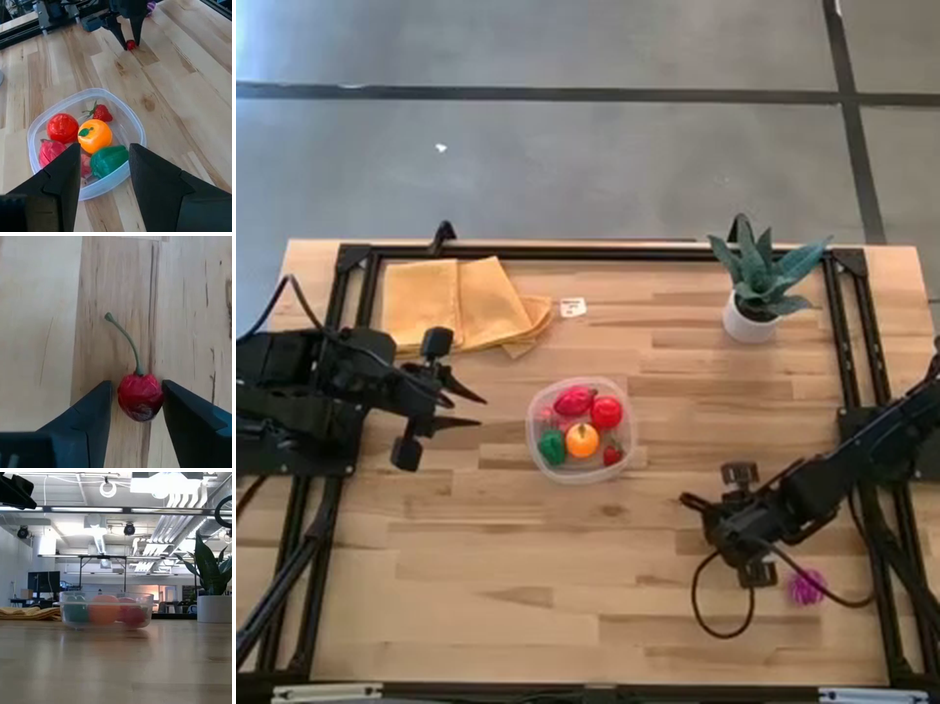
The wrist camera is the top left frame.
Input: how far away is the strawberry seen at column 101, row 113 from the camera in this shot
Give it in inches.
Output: 14.1
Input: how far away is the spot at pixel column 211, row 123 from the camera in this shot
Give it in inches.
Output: 13.5
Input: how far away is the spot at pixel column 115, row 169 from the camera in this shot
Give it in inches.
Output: 10.5
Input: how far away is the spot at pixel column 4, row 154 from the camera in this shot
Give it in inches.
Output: 14.6
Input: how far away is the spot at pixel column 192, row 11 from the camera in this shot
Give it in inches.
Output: 21.5
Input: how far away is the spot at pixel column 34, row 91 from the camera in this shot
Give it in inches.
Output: 18.4
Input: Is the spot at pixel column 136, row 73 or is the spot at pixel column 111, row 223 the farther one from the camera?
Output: spot at pixel column 136, row 73
